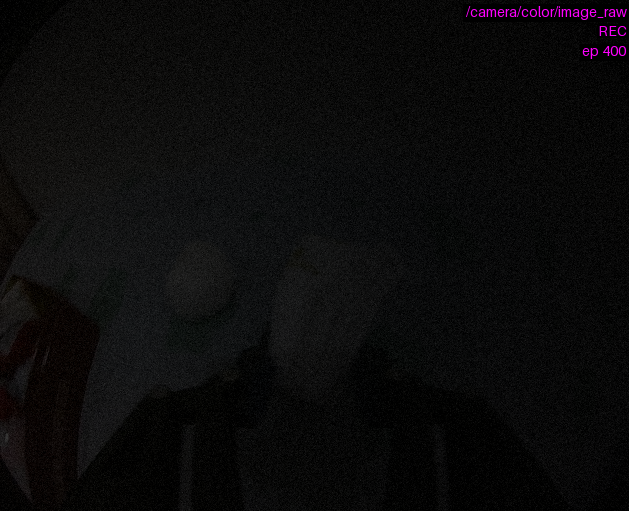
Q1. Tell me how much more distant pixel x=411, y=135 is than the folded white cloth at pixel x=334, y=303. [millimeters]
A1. Roughly 85 mm farther from the camera.

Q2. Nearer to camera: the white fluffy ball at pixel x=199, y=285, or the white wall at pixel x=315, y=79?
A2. The white fluffy ball is nearer.

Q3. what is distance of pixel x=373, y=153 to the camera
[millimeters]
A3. 208 mm from the camera.

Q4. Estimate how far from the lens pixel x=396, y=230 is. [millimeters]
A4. I'd estimate 163 mm.

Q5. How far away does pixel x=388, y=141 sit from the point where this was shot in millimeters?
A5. Roughly 196 mm from the viewpoint.

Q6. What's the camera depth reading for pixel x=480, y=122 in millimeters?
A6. 154 mm or so.

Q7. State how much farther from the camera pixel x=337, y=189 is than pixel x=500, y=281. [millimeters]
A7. by 54 mm

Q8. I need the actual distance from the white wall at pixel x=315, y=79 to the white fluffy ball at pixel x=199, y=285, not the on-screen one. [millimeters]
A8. Around 181 mm, point to point.

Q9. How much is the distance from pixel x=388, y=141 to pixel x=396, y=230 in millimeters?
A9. It comes to 97 mm.

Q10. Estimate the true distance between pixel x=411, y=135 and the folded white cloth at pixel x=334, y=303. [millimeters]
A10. Approximately 180 mm.

